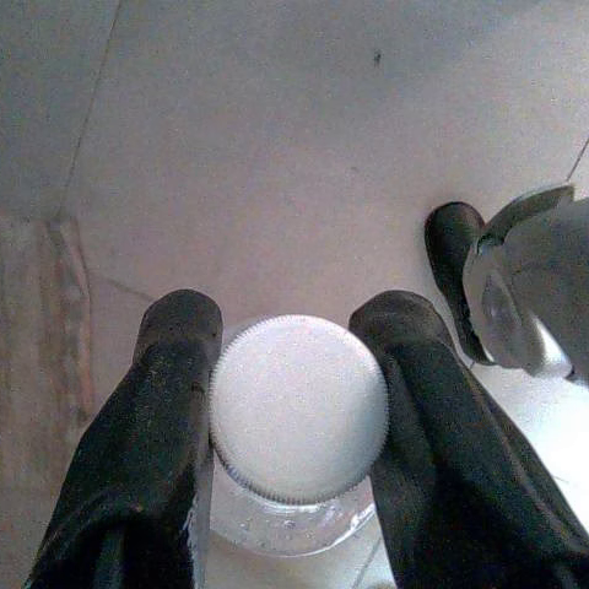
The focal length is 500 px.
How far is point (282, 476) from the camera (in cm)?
7.1
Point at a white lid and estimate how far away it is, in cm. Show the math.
Location: (300, 399)
Edges: (298, 315), (298, 502)
Size in the image = 502 - 315 = 187 px
True size ≈ 2.7 cm
Distance = focal length · true size / size in the image = 500 · 2.7 / 187 = 7.2 cm
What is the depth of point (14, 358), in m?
0.657
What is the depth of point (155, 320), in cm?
8.4
